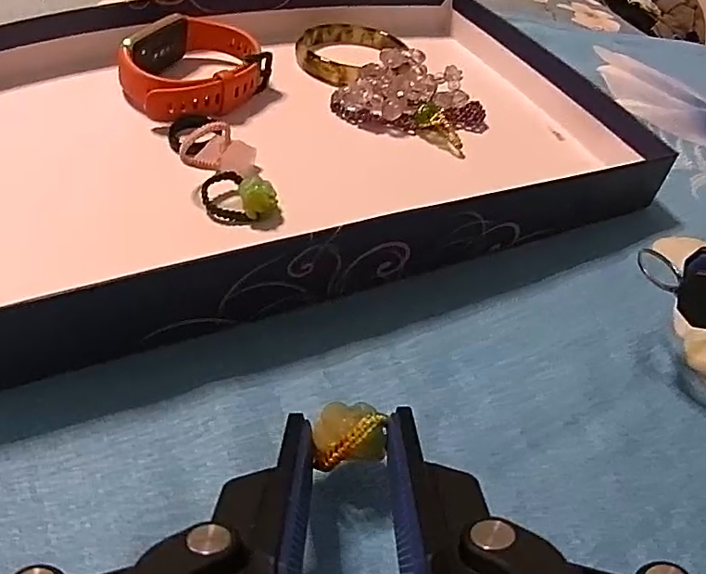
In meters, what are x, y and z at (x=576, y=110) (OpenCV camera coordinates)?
(0.116, -0.091, 0.270)

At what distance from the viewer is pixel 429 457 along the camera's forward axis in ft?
0.477

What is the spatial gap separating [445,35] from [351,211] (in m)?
0.194

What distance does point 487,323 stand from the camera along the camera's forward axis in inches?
7.09

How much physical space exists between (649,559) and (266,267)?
5.28 inches

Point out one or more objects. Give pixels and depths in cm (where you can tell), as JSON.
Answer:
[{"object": "pink hair tie", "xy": [212, 145]}, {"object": "green bangle", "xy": [351, 48]}, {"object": "dark blue tray", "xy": [245, 279], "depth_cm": 14.9}, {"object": "orange watch", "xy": [193, 72]}, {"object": "green bead", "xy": [250, 195], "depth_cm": 18.8}]

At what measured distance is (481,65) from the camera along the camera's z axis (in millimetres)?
314

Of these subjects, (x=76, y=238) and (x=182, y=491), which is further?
(x=76, y=238)

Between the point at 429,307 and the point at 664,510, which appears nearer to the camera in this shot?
the point at 664,510

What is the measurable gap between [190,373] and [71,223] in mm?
75

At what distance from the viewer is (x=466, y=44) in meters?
0.326

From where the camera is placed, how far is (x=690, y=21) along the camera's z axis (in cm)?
135.2

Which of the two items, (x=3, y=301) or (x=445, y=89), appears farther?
(x=445, y=89)

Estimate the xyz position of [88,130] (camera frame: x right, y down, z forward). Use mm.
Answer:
(-111, -65, 215)

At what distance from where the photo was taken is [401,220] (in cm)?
16.2

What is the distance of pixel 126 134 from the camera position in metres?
0.216

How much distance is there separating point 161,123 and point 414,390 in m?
0.152

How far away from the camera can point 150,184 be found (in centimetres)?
19.8
